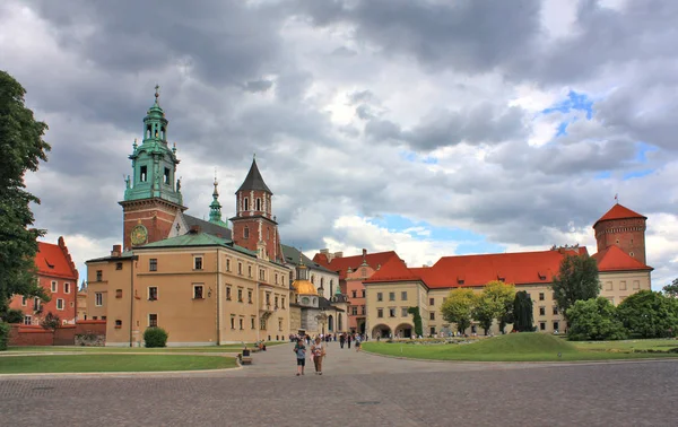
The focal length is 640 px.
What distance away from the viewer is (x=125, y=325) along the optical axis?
2461 inches

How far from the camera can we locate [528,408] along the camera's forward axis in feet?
48.9

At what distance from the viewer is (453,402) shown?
638 inches

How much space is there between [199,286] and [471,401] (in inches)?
2029

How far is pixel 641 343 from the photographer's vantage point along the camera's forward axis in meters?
49.2

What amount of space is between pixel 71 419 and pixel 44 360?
20.9m

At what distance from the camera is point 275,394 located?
1914 cm

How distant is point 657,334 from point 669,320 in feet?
6.02

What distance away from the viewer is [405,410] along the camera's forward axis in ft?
49.3

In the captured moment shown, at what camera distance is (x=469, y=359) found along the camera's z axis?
33.0 metres

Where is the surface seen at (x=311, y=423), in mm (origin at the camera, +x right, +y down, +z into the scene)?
(-576, 4363, 13336)

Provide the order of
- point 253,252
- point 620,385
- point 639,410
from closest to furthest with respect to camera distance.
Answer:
point 639,410
point 620,385
point 253,252

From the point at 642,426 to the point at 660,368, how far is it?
49.4 ft

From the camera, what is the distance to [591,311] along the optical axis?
61.2 metres

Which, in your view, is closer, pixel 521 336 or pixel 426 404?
pixel 426 404

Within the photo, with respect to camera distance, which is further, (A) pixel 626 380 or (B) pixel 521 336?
(B) pixel 521 336

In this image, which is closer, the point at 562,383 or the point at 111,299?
the point at 562,383

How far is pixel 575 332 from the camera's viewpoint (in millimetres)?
62094

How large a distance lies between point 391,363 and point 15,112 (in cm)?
2254

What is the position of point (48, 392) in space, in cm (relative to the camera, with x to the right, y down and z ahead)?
(-910, 560, 2005)

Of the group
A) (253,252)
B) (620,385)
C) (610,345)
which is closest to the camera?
(620,385)

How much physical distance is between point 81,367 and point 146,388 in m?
9.32

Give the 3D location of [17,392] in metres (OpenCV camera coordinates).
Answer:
(-10.09, 5.62, 20.11)
